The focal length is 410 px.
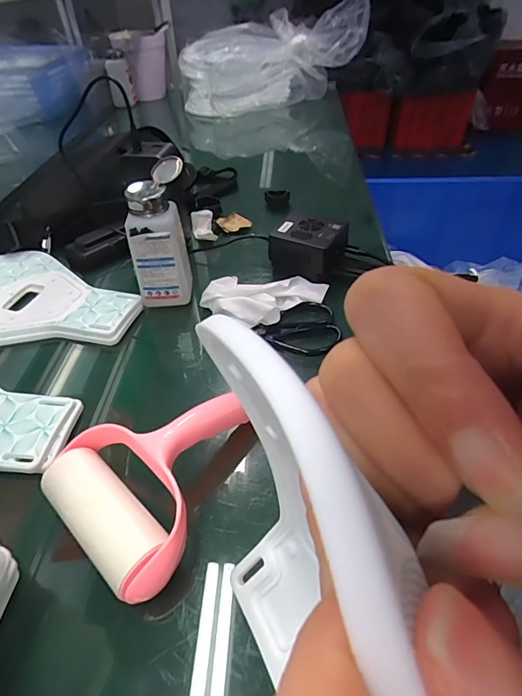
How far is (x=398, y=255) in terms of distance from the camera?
0.867 m

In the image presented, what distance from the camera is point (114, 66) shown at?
1018 millimetres

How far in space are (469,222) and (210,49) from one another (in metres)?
0.728

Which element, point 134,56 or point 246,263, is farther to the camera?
point 134,56

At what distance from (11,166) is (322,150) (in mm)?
779

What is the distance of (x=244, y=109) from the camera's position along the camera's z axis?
3.349ft

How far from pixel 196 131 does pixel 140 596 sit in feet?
3.692

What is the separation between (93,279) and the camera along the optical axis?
22.39 inches

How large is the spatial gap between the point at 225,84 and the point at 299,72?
8.17 inches

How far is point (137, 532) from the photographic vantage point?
0.258m

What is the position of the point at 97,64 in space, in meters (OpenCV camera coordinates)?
(-0.435, -0.757, 1.107)

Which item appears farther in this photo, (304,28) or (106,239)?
(304,28)

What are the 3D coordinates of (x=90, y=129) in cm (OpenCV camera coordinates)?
(-48.8, -62.4, 118.7)

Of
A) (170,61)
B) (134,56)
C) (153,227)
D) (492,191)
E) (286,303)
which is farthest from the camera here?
(170,61)

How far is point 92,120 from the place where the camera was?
3.835 feet

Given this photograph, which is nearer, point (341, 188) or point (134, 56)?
point (134, 56)

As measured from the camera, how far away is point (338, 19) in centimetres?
95.9

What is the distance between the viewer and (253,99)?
102.6 cm

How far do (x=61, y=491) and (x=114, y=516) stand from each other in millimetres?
44

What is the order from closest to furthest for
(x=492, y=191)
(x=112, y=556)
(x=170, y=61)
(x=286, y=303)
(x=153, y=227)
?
(x=112, y=556) < (x=153, y=227) < (x=286, y=303) < (x=492, y=191) < (x=170, y=61)

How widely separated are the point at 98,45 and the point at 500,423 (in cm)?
133.8

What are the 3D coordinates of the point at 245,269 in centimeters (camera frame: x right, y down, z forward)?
(-2.1, -10.6, 56.5)

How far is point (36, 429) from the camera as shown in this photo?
1.124 ft
